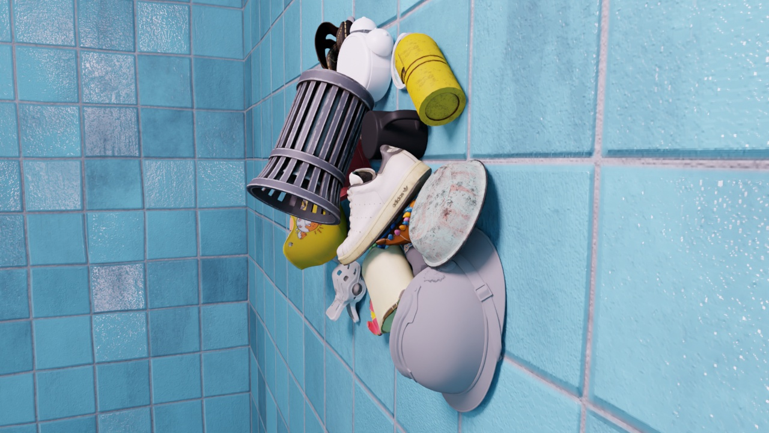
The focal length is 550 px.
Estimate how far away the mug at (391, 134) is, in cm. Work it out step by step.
Edge pixels: (361, 134), (428, 134)
True size across the line of sight: about 10.8 cm
Size in pixels = 428 - 361 = 67 px
Distance = focal length * true size / size in pixels = 550 * 10.8 / 67 = 88.7 cm
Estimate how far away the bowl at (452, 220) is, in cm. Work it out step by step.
Edge pixels: (478, 160), (426, 264)
True size across the line of sight: about 15.6 cm
Size in pixels = sqrt((478 - 426)^2 + (264 - 160)^2) = 116 px
Distance = focal length * true size / size in pixels = 550 * 15.6 / 116 = 74.0 cm
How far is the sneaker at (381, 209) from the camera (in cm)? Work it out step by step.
Edge pixels: (424, 163), (339, 261)
True size across the line of sight: about 21.0 cm
Size in pixels = sqrt((424 - 339)^2 + (261 - 163)^2) = 130 px
Distance = focal length * true size / size in pixels = 550 * 21.0 / 130 = 88.8 cm
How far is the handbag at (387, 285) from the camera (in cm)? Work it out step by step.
Edge pixels: (377, 247), (387, 333)
True size across the line of sight: about 14.3 cm
Size in pixels = sqrt((387 - 377)^2 + (333 - 247)^2) = 87 px
Distance = focal length * true size / size in pixels = 550 * 14.3 / 87 = 90.4 cm
